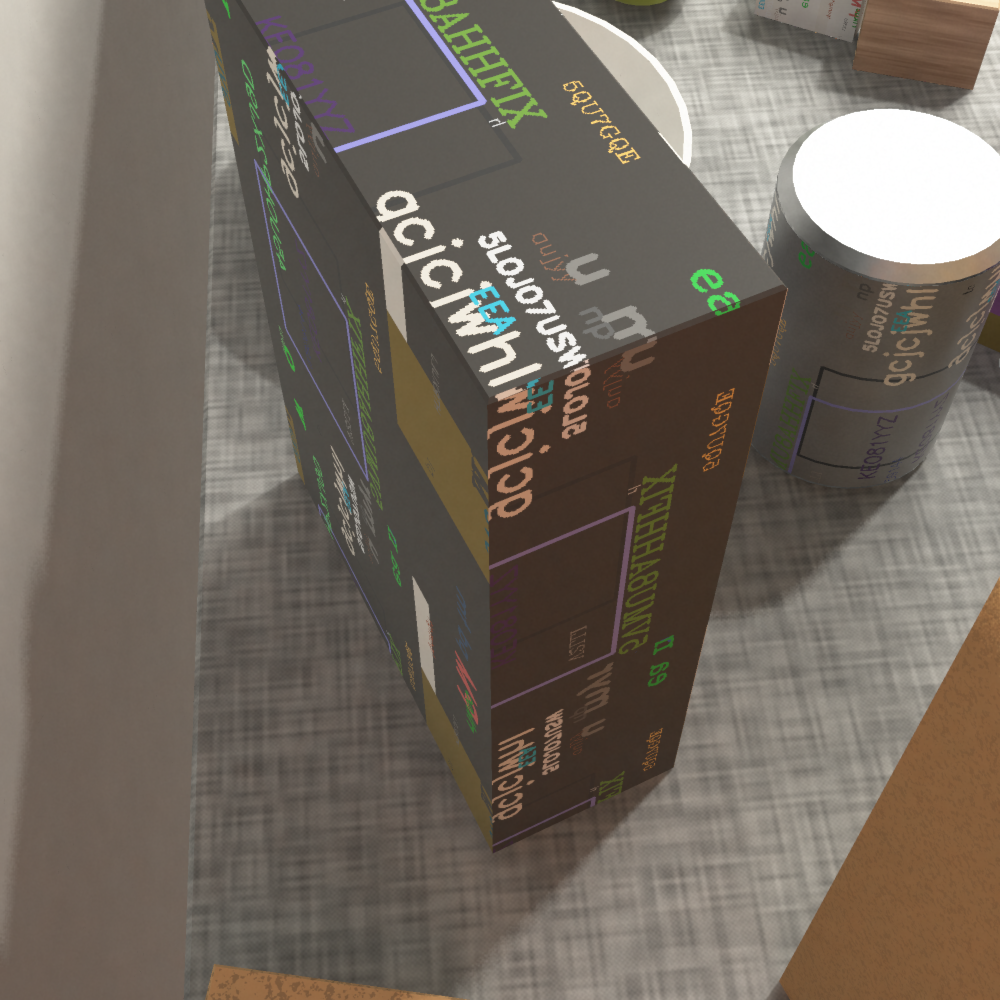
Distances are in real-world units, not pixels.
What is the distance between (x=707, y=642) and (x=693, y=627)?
10.4cm

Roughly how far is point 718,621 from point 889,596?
0.058 metres

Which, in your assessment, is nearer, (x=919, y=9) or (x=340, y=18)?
(x=340, y=18)

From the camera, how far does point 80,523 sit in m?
0.785

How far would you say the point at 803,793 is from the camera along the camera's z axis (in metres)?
0.436

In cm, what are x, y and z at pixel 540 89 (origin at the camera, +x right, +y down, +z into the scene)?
(0.8, -8.4, 29.5)

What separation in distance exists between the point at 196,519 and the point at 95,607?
14.86 inches

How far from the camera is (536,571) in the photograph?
0.303 meters

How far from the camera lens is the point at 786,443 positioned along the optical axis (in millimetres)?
487

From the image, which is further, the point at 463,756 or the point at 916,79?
the point at 916,79

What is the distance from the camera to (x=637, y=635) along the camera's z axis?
0.352m

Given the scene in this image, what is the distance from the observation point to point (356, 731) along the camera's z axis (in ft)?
1.469

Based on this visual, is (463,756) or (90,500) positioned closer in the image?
(463,756)

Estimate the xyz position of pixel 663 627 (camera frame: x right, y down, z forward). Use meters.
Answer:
(0.040, 0.032, 0.356)

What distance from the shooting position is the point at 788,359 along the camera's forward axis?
45.9 cm

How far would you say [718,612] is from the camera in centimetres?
47.2

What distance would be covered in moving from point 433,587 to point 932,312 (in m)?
0.176
